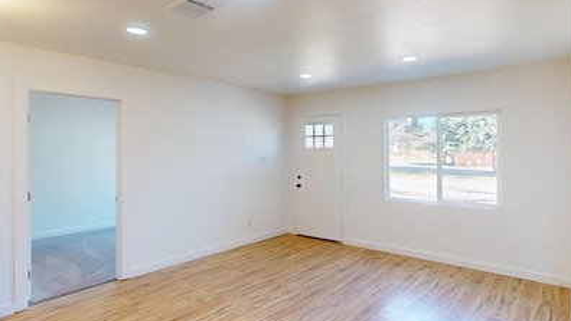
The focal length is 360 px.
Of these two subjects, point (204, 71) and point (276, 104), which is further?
point (276, 104)

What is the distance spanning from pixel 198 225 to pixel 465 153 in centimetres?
370

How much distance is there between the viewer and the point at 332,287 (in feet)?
12.8

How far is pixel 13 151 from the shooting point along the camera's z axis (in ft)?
11.7

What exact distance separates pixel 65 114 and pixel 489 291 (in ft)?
23.7

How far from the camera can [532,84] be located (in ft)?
12.6

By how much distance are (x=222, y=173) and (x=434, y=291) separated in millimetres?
3230

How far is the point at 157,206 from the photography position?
15.0 feet

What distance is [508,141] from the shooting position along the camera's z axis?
4041 mm

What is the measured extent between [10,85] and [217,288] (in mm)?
2817

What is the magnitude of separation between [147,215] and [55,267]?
1.57 m

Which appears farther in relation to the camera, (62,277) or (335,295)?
(62,277)

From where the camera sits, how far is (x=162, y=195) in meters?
4.63

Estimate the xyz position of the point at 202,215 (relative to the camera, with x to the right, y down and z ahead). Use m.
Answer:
(-1.12, 0.76, 5.08)

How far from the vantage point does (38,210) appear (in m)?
6.53

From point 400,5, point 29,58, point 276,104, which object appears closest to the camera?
point 400,5

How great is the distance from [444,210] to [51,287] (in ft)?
15.7

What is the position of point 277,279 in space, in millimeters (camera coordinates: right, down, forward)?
(-68, 1373, 4151)

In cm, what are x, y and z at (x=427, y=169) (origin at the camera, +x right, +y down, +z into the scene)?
(199, 12, 480)

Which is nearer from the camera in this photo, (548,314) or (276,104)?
(548,314)

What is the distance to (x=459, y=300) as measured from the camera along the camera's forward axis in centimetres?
345

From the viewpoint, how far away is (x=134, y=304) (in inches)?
143

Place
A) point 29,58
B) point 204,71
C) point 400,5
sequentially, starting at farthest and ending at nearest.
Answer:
point 204,71
point 29,58
point 400,5
